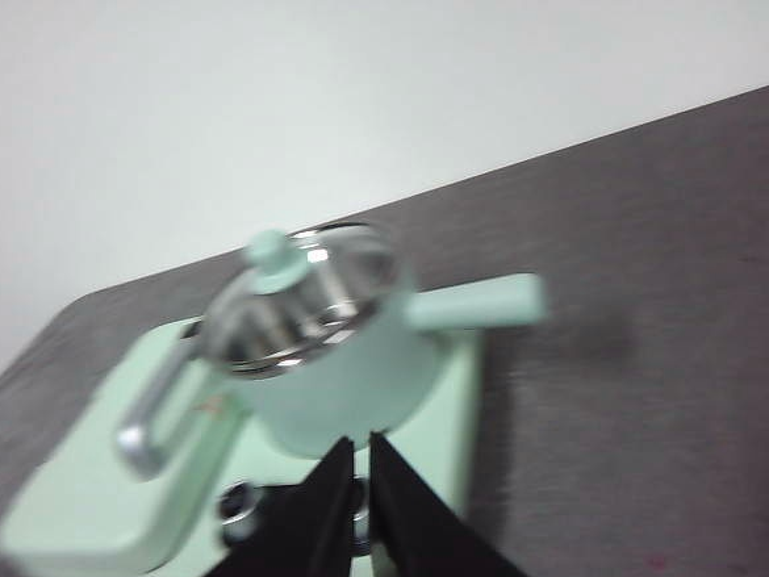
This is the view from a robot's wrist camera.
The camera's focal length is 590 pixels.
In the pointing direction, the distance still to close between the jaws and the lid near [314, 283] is 0.280 meters.
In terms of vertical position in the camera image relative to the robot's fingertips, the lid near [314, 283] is further up.
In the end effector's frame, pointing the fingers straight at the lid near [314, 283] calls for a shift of 0.030 meters to the left and 0.054 meters down.
